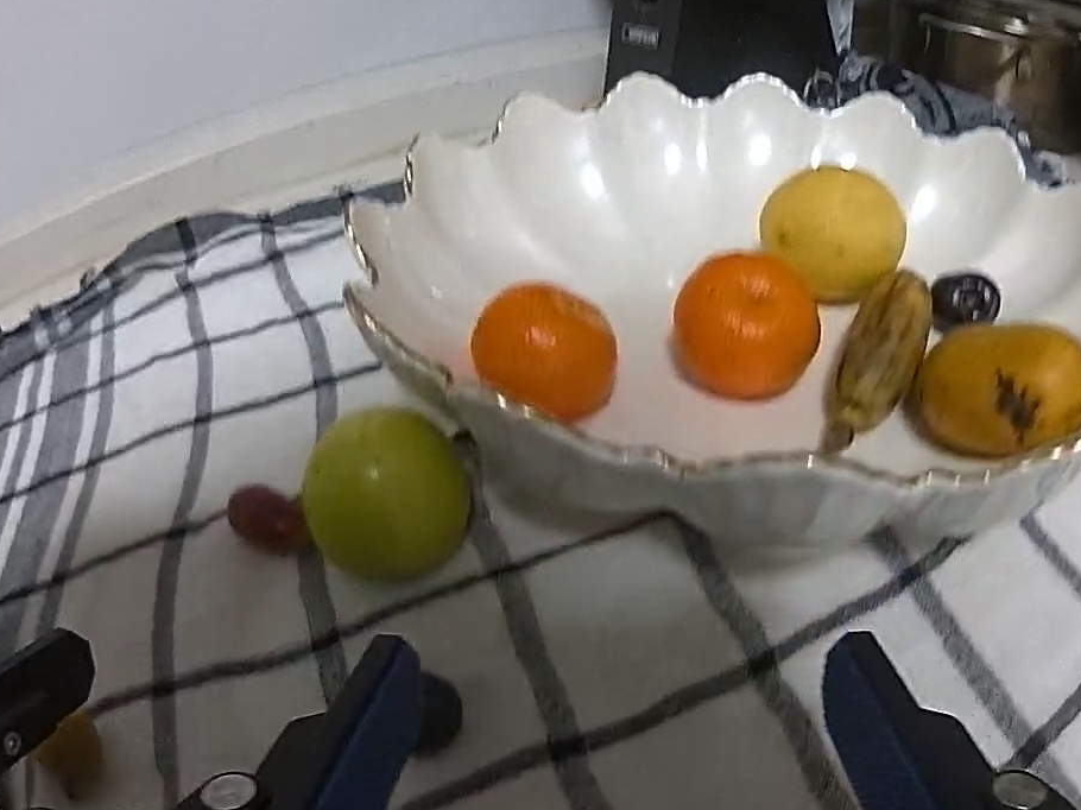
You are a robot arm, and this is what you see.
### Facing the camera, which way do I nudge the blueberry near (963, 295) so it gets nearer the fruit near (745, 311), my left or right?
right

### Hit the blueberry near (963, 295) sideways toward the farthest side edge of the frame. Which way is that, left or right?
left

